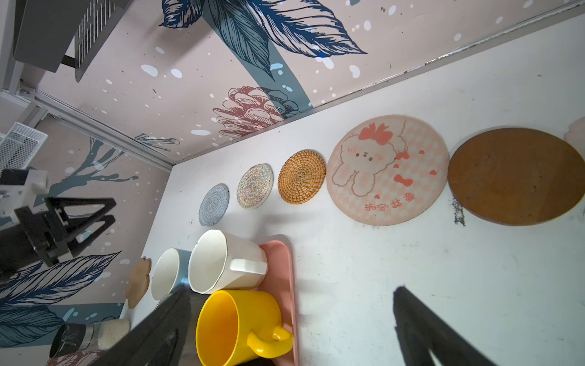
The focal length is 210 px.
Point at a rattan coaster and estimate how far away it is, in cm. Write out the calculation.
Pixel: (301, 176)
Endpoints: (286, 201), (316, 153)
Apparent span = sqrt((316 - 286)^2 + (201 - 153)^2) = 57 px
Real span ≈ 10.7 cm
Distance = focal length * real span / apparent span = 210 * 10.7 / 57 = 39.4 cm
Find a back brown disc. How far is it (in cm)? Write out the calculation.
Pixel: (516, 172)
Endpoints: (516, 127), (516, 225)
Apparent span = 225 - 127 = 98 px
Real span ≈ 10.9 cm
Distance = focal length * real span / apparent span = 210 * 10.9 / 98 = 23.4 cm
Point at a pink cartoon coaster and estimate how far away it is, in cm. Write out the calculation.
Pixel: (388, 162)
Endpoints: (349, 132), (426, 209)
Apparent span = sqrt((426 - 349)^2 + (209 - 132)^2) = 109 px
Real span ≈ 17.4 cm
Distance = focal length * real span / apparent span = 210 * 17.4 / 109 = 33.5 cm
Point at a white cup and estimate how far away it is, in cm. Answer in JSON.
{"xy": [228, 263], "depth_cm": 27.8}
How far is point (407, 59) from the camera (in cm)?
37.4
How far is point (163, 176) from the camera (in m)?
0.810
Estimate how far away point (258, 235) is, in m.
0.414
